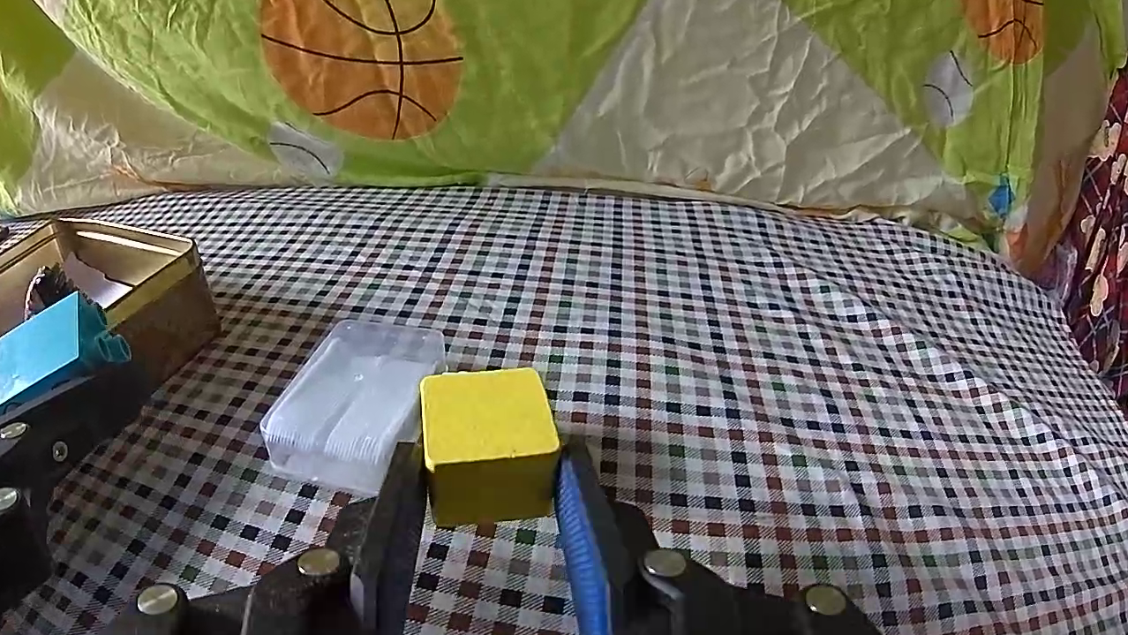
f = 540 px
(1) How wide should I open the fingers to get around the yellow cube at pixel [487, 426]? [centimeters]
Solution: around 2.9 centimetres
